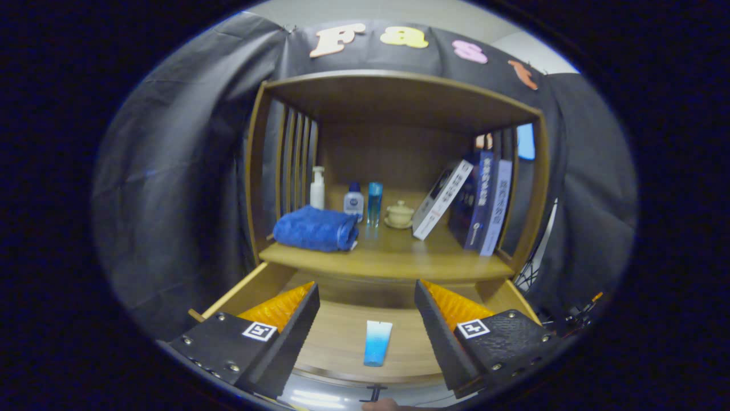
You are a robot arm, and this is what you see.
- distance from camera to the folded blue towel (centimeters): 35.7
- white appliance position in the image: not in frame
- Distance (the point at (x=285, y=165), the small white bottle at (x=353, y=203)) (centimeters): 24.3
